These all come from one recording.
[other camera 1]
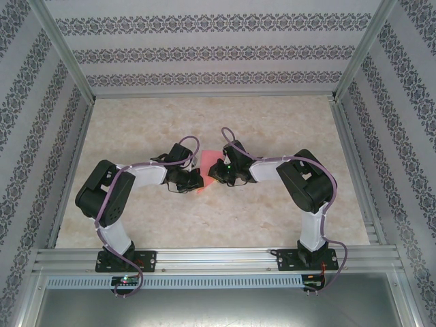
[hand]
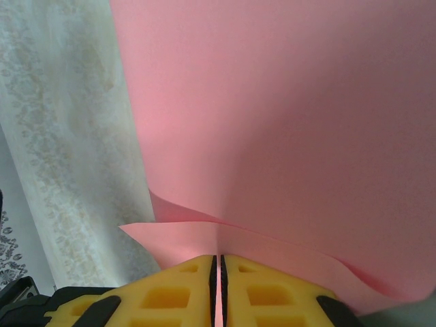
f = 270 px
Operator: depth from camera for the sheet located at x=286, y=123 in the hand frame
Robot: 61 mm
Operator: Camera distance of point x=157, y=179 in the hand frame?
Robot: 112 mm
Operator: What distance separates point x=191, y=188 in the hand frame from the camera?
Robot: 96 mm
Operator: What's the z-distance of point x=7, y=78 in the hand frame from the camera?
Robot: 304 mm
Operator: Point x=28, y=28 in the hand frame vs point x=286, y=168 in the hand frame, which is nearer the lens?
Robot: Point x=286, y=168 in the hand frame
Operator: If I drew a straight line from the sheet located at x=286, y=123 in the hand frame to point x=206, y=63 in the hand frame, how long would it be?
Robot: 29 mm
